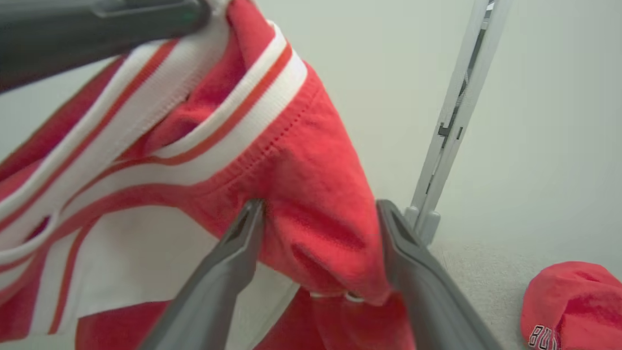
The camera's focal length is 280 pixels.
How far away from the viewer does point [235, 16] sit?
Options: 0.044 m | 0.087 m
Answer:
0.087 m
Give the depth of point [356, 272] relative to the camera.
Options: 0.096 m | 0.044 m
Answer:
0.096 m
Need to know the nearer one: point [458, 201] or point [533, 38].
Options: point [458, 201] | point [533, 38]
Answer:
point [533, 38]
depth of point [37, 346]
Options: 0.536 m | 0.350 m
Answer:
0.536 m
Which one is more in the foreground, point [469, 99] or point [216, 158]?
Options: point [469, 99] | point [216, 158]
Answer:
point [216, 158]
